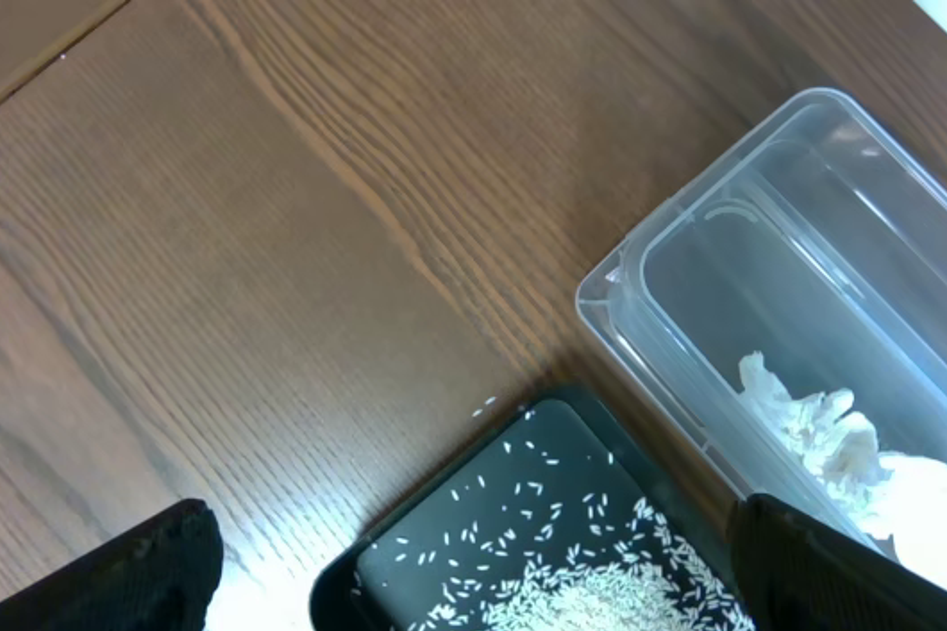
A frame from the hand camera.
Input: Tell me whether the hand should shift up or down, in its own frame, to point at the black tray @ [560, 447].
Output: Down.
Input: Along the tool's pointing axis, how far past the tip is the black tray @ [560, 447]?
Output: 20 cm forward.
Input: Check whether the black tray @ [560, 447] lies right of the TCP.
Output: Yes.
